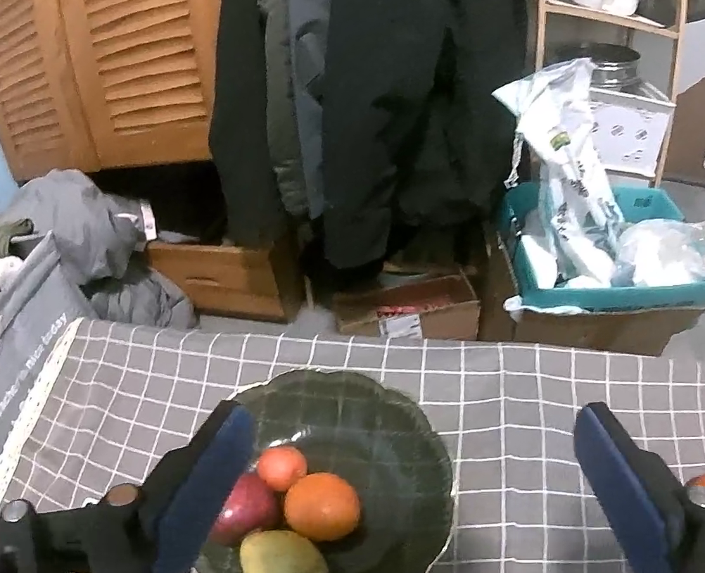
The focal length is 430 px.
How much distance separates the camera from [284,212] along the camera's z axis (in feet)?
2.283

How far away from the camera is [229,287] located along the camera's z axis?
37.76 inches

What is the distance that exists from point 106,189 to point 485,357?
0.919m

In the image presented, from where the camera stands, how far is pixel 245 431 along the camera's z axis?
0.108 meters

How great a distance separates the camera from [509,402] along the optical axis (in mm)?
387

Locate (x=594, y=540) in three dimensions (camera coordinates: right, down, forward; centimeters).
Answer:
(20.1, 22.4, 28.2)

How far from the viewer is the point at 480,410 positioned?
393 millimetres

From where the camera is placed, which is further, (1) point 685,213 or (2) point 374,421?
(1) point 685,213

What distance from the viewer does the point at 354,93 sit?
1.664 feet

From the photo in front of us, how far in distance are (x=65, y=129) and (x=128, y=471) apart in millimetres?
746

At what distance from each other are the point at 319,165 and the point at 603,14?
586mm

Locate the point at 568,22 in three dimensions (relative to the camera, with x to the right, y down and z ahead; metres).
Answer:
(0.506, -0.656, 0.814)

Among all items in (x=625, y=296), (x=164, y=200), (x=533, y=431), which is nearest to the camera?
(x=533, y=431)

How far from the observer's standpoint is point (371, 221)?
634 mm

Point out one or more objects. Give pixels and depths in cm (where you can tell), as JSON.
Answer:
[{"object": "dark red apple", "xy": [246, 508], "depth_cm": 30.8}, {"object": "dark glass bowl", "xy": [385, 416]}, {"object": "bench", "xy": [554, 374], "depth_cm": 40.9}, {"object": "green-yellow mango", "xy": [283, 566], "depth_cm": 26.3}]

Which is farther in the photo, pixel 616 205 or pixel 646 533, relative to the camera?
pixel 616 205

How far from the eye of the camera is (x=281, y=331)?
1003mm

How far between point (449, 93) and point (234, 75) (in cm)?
32.1
